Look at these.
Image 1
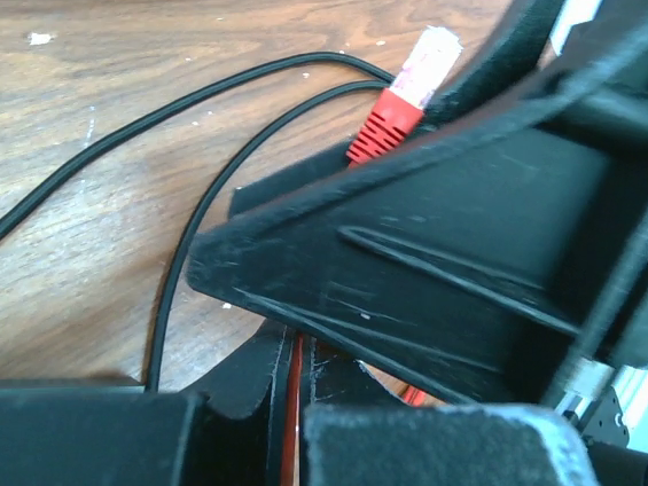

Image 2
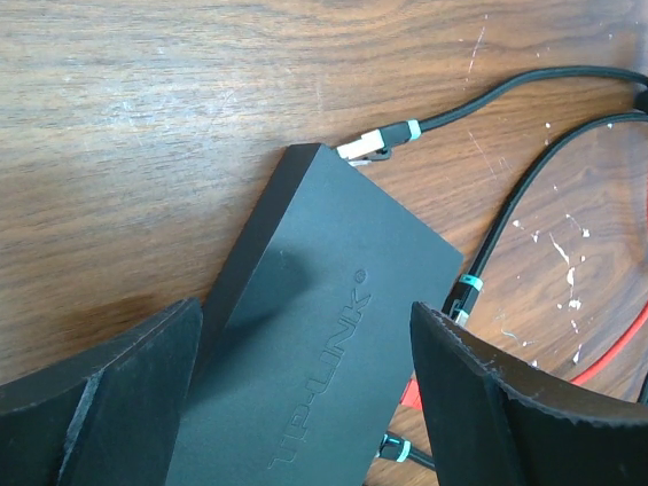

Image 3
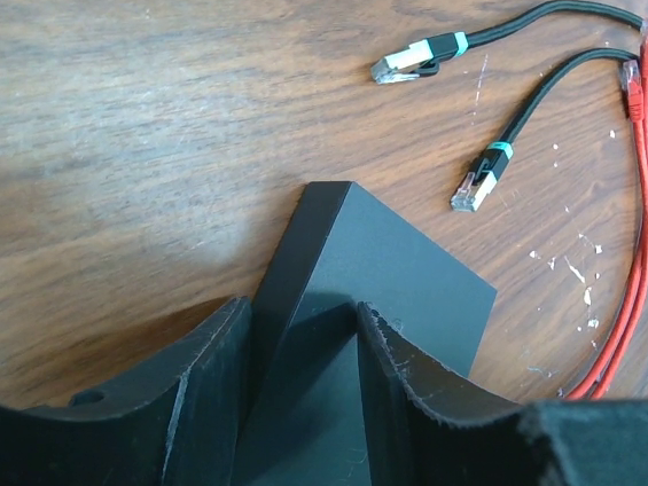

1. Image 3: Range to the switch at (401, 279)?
about 16.4 cm
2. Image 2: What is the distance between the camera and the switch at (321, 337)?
about 17.8 cm
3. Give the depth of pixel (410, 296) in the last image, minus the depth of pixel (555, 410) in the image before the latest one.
10.5 cm
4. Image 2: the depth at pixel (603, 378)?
about 38.0 cm
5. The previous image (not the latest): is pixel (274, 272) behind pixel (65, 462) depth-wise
yes
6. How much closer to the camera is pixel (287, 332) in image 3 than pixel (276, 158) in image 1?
14.3 cm
